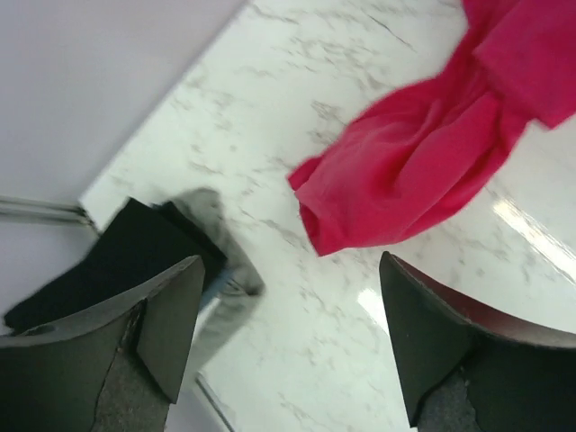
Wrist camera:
### Q: lateral offset of the pink cloth located at (381,179) from the end effector's fingertips. Answer in centimeters. Use a full sentence.
With respect to the gripper tips, the lateral displacement of the pink cloth located at (381,179) is 9.5 centimeters right.

### Estimate depth: the pink cloth located at (381,179). Answer in centimeters. Use a full sentence.
Relative to the camera, the pink cloth located at (381,179) sits at a depth of 37.5 centimeters.

